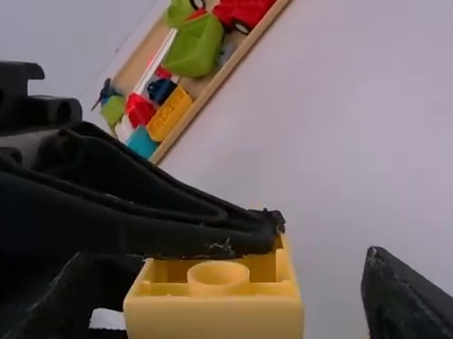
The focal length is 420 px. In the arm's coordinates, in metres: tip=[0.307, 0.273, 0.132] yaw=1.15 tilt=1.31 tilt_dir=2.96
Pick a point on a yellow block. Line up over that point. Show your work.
Yellow block: at (214, 325)
Going straight down, the gripper lands at: (227, 272)
Error right in the image ~ 0.010 m (measured in the arm's xy plane; from this camera angle, the point appears left of the landing spot)
Error up in the image ~ -0.017 m
Image right, in the arm's axes = (cos(yaw), sin(yaw)) = (cos(1.15), sin(1.15)) = (0.408, 0.913)
Image up, in the arm's axes = (-sin(yaw), cos(yaw)) = (-0.913, 0.408)
Move = error right * image right + error up * image up = 0.010 * (0.408, 0.913) + (-0.017) * (-0.913, 0.408) = (0.020, 0.002) m
New position = tip + move = (0.307, 0.273) + (0.020, 0.002) = (0.327, 0.275) m
Distance to move = sqrt(0.020**2 + 0.002**2) = 0.02010 m
Lined up to begin with (within 0.02 m)? 0.02010 >= 0.02, so no
